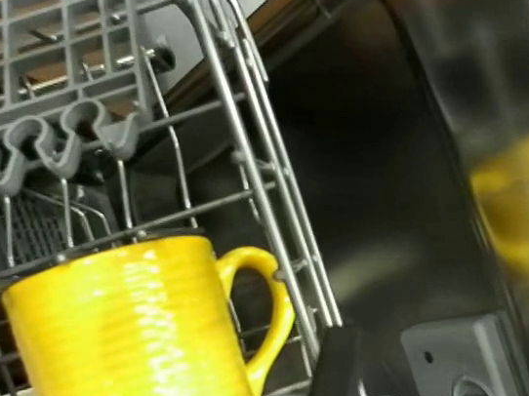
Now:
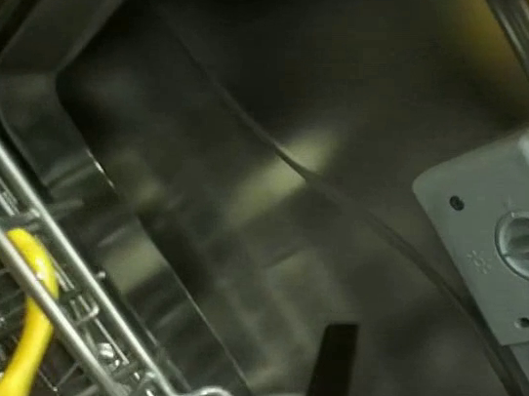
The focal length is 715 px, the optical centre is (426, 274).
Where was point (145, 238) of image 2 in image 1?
hidden
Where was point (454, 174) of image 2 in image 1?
[429, 335]
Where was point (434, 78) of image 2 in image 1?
[425, 262]
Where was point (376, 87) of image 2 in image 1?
[388, 256]
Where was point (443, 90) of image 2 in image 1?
[430, 272]
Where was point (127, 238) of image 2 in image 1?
hidden
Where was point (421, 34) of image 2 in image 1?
[419, 230]
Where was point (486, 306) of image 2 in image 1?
out of view
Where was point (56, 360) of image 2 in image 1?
out of view
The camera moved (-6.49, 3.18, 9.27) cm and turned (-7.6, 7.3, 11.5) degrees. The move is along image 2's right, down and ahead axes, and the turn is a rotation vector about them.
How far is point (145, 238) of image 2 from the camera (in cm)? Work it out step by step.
Match in image 1: hidden, so can't triangulate
Estimated depth ≈ 64.2 cm
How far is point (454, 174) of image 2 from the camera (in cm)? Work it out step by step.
Match in image 1: (429, 335)
Lens distortion: small
Without the rotation = (429, 335) rotated by (7.6, -7.3, -11.5) degrees = (341, 248)
Parallax in x = 341 − 454 = -113 px
Pixels from centre = 341 − 426 = -85 px
Depth = (focal length × move right − pixels from centre × move ahead) ÷ parallax = (715 × (-6.49) − (-85) × 9.27) ÷ (-113) = (-4640.35 − (-787.95)) ÷ (-113) = -3852.4 ÷ (-113) = 34.1 cm
